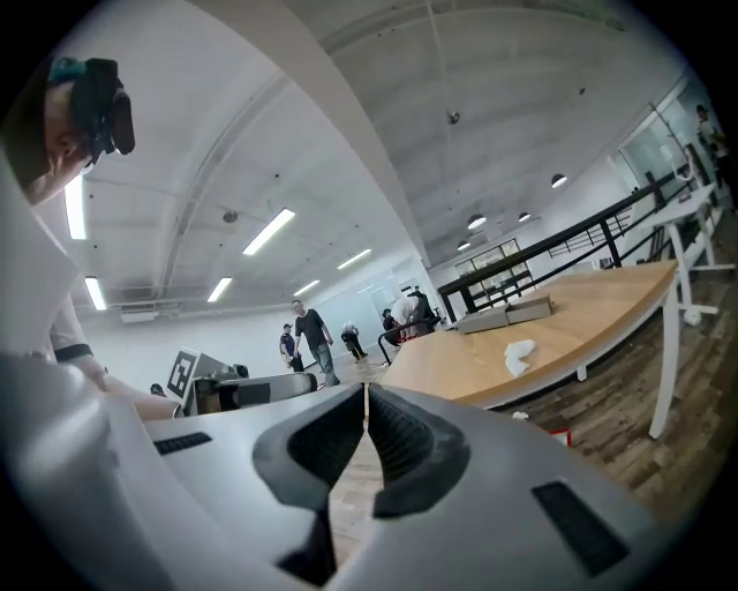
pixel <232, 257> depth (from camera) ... 3.64 meters
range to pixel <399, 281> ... 5.58 meters
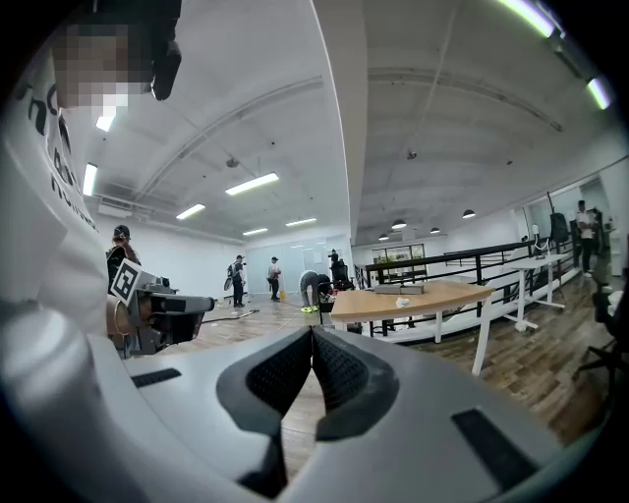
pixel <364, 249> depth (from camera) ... 6.14 meters
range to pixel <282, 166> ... 3.37 meters
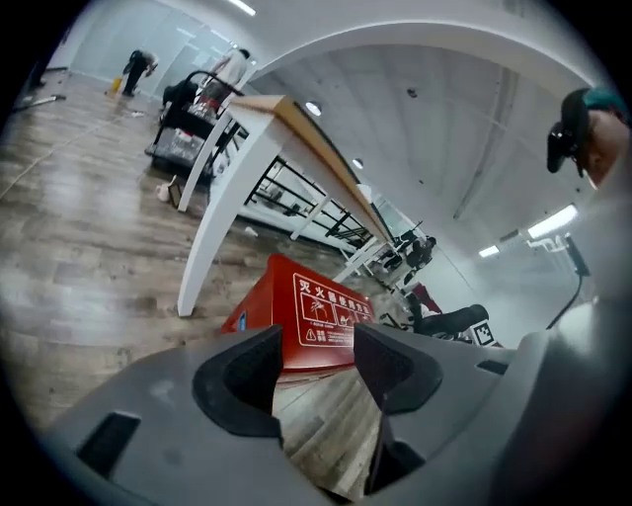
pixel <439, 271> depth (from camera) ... 4.38 meters
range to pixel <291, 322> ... 0.20 meters
